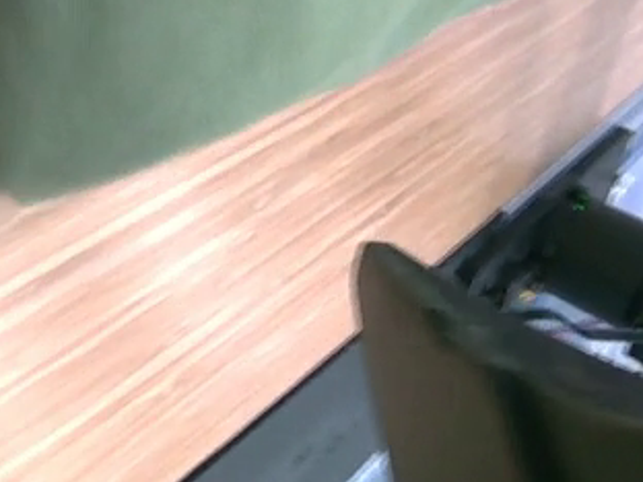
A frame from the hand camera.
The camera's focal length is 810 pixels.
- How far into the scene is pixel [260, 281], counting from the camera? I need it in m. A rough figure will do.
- 0.28 metres
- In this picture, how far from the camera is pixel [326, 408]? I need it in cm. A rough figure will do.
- 37 centimetres
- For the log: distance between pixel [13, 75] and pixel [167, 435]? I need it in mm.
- 186 millimetres
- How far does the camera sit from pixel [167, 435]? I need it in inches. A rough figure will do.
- 11 inches
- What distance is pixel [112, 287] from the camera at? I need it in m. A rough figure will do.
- 0.21 metres
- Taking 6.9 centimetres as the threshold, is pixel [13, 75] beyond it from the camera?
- yes
